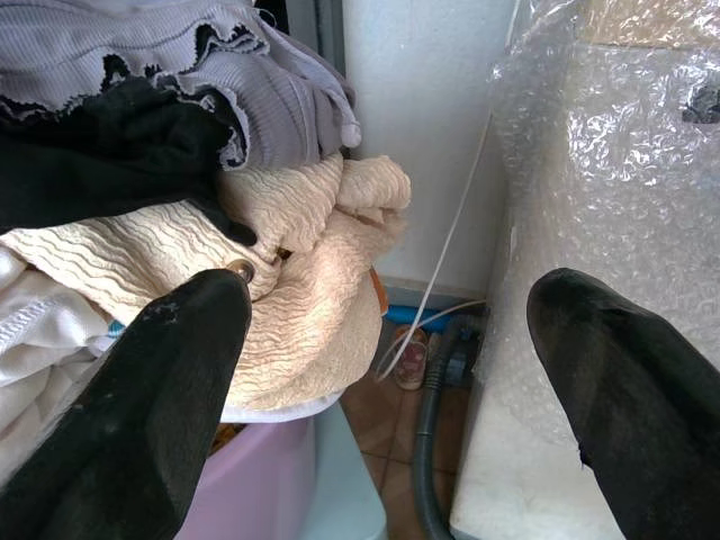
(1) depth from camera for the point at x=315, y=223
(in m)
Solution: Around 0.234 m.
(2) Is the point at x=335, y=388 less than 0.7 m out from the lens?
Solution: Yes.
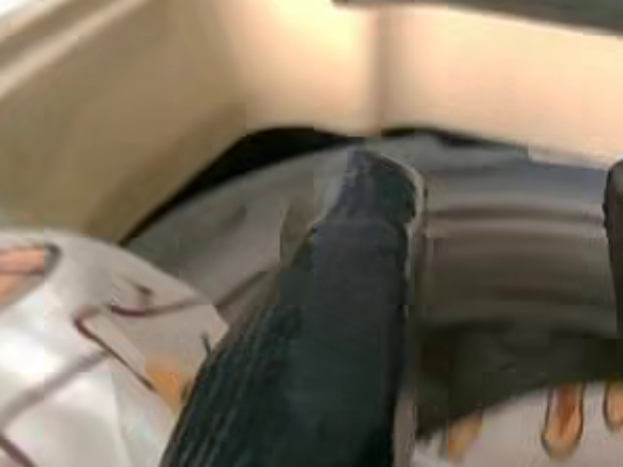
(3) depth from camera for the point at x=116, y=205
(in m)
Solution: Around 0.400 m.
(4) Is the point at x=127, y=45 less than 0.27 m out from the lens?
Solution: No.
